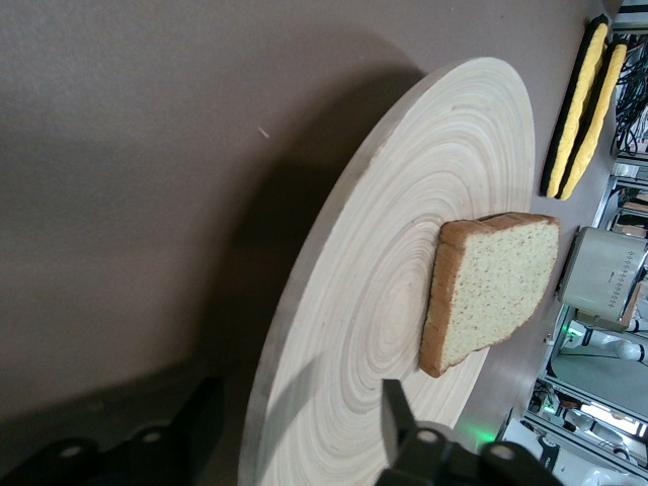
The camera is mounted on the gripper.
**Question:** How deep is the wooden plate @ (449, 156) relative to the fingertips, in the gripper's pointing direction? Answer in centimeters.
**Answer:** around 5.4 cm

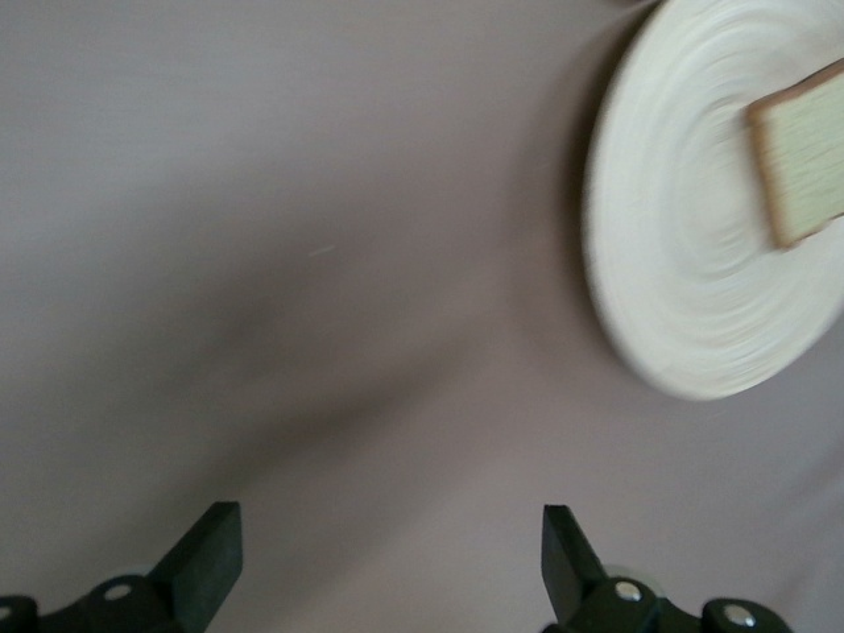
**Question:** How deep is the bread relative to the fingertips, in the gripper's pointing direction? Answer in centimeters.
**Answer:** around 20.3 cm

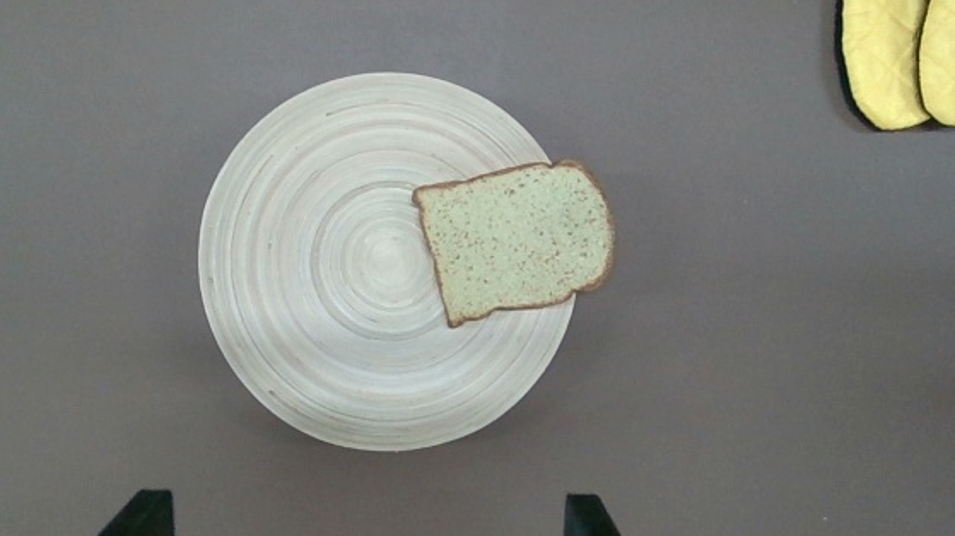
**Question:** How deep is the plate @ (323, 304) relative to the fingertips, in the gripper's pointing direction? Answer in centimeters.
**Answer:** around 38.2 cm

